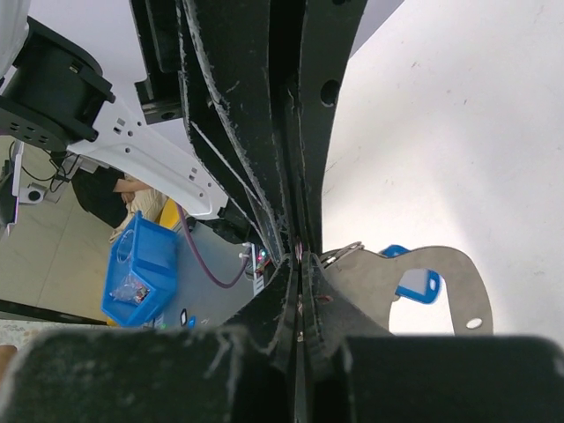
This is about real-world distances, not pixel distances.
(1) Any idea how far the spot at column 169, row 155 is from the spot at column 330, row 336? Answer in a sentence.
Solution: My estimate is 471 millimeters.
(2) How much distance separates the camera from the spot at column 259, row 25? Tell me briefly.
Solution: Maybe 104 millimeters.
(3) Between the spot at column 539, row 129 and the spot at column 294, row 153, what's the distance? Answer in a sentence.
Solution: I'd say 336 millimeters.
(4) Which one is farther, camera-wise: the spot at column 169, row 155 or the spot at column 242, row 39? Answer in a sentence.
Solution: The farther one is the spot at column 169, row 155.
